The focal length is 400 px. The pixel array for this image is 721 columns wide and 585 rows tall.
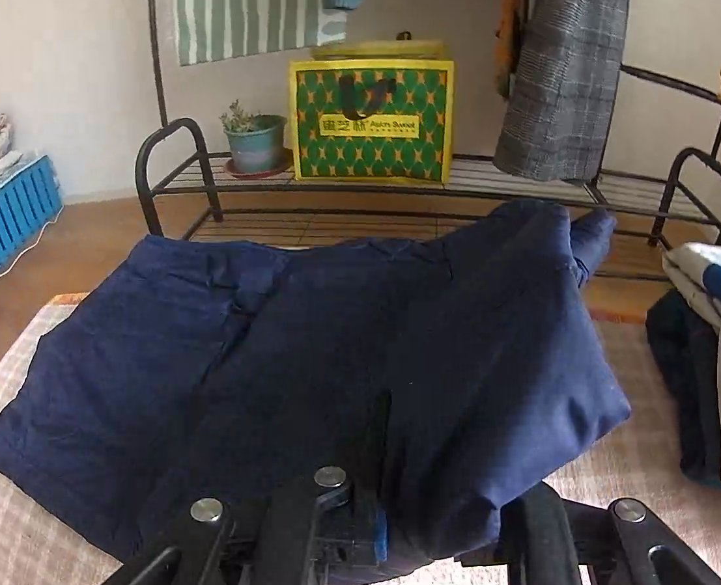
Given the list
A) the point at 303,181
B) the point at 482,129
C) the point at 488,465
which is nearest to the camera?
the point at 488,465

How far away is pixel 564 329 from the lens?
0.269 feet

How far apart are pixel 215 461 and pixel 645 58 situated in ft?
4.510

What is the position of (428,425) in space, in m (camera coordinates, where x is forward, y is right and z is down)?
(0.090, 0.016, 0.032)

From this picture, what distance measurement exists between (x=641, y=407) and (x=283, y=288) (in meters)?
0.361

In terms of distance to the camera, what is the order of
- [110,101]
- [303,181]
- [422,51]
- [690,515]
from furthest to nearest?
[110,101] → [303,181] → [422,51] → [690,515]

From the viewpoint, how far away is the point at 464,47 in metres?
0.868

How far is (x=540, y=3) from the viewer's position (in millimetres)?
468

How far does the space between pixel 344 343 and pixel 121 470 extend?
0.699ft

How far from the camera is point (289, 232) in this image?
3.685 ft

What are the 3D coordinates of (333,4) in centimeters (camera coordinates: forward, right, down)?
(49.7, -5.6, -43.6)

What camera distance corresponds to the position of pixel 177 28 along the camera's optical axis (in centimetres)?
71.2

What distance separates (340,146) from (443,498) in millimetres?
799

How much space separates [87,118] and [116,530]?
68.46 inches

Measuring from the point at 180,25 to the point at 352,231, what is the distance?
72.1cm

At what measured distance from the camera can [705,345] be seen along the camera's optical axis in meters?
0.246

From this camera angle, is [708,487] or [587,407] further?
[708,487]

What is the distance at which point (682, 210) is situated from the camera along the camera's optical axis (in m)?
0.870

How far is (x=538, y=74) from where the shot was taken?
53.2cm

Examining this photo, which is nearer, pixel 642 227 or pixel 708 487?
pixel 708 487

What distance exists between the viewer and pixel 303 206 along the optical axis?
122.7cm

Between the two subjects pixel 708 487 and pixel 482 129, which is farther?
pixel 482 129

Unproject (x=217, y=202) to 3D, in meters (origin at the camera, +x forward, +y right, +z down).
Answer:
(1.244, -0.477, -0.295)
